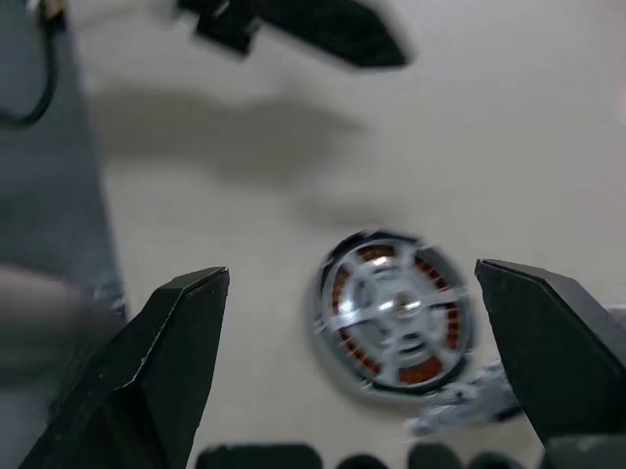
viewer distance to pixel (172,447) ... 6.8 cm
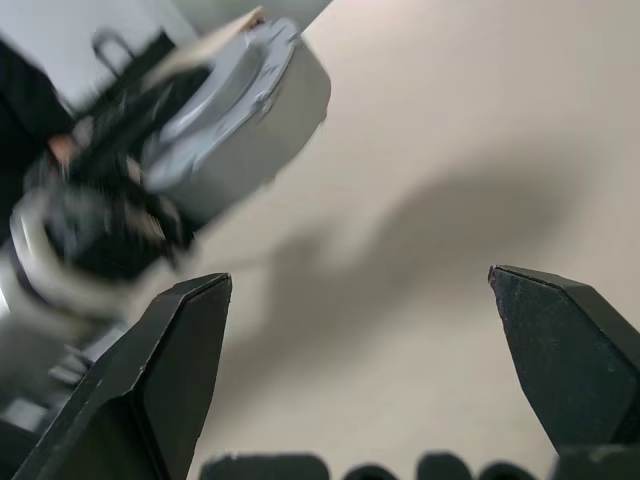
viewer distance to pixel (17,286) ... 17.7 cm
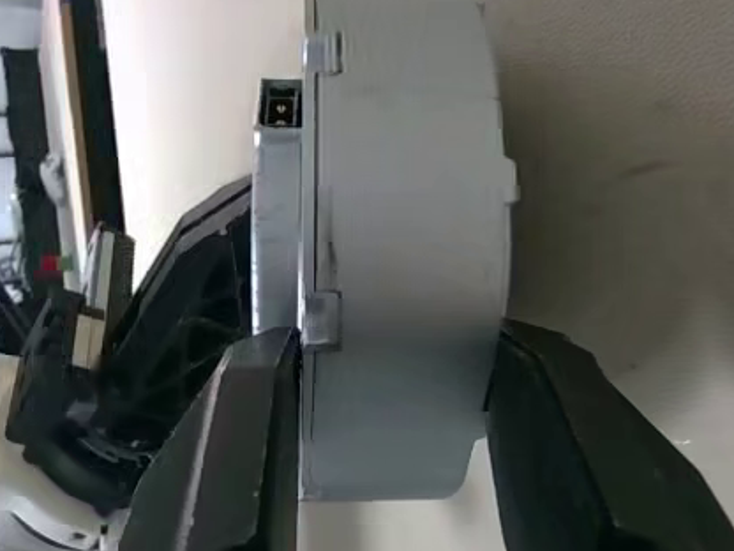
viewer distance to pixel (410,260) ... 8.5 cm
